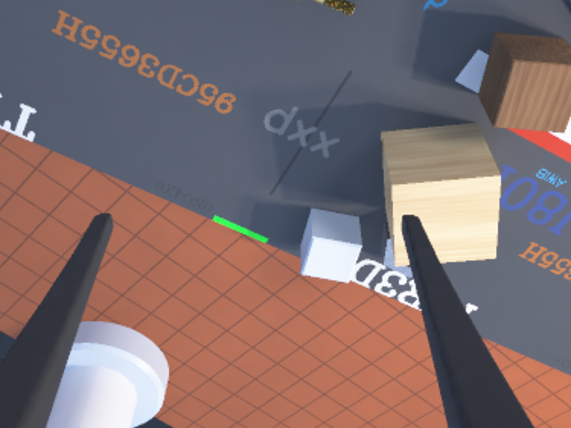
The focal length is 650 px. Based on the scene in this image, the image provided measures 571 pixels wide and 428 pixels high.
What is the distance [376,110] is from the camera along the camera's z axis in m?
0.338

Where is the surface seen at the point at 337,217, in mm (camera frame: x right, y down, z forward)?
(30, 1, 373)

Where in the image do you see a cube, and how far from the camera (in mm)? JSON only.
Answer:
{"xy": [442, 191], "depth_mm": 306}

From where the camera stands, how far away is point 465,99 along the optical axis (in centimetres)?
33.3

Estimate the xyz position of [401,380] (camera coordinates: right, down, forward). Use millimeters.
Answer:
(81, 116, 466)

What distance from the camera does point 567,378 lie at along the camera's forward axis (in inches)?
18.15

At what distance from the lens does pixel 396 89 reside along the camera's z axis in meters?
0.330

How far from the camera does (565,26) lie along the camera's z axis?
0.308 metres

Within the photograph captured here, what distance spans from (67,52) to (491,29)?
0.685 feet

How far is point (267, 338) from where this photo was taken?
445 millimetres

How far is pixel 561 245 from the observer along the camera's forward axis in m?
0.388

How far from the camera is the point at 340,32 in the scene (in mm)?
313

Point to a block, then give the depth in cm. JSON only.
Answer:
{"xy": [331, 245], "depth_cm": 35.7}
